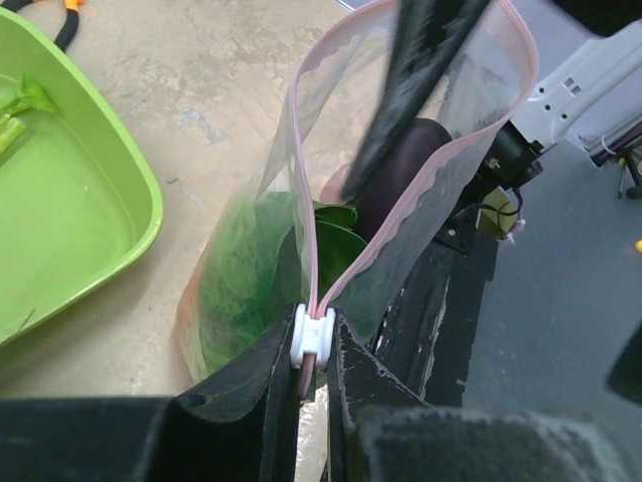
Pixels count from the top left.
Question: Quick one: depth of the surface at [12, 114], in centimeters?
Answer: It's 39.3 cm away.

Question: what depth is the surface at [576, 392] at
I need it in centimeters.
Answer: That's 52.0 cm.

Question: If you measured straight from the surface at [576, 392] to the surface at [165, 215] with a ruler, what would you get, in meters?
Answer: approx 0.524 m

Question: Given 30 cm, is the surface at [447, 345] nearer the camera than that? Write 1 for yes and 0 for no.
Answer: 0

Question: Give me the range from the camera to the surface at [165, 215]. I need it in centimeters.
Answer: 43.5 cm from the camera.

